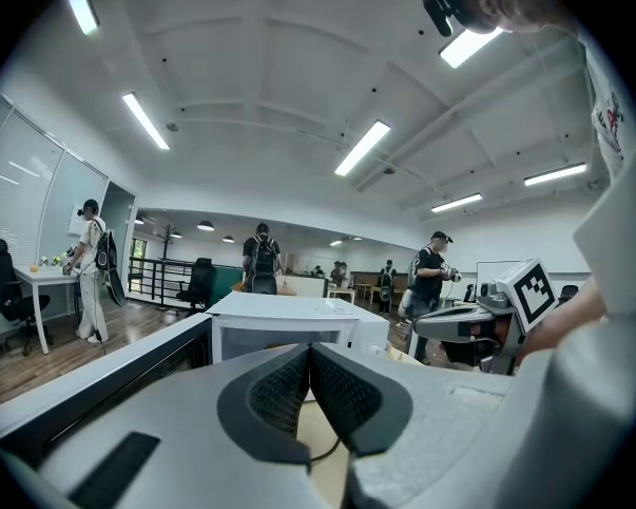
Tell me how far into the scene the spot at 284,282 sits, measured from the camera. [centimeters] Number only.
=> 339.9
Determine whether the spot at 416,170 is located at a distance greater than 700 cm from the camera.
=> Nope
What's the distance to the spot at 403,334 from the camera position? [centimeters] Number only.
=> 305.9
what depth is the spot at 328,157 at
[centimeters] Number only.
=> 329.3
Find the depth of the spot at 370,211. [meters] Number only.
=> 4.167
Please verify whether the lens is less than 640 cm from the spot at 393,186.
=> Yep
